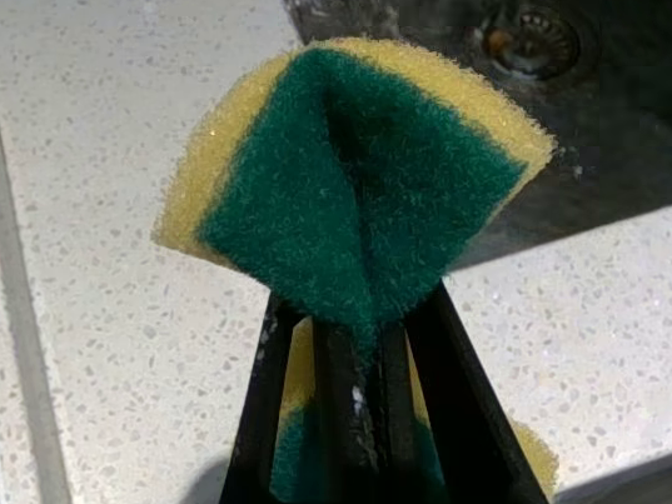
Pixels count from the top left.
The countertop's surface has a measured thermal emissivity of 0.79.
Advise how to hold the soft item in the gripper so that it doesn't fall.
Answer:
Pinch it firmly around the middle.
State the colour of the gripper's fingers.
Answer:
Black
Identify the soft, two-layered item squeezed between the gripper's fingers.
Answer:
It is a kitchen sponge with a scouring pad on one side.
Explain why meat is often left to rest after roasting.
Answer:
Resting lets the juices settle back through the meat, so less is lost when it is carved.
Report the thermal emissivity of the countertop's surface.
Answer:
The countertop's surface has a thermal emissivity of 0.79.
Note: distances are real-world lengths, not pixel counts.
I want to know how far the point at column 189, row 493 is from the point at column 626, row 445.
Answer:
About 17 cm
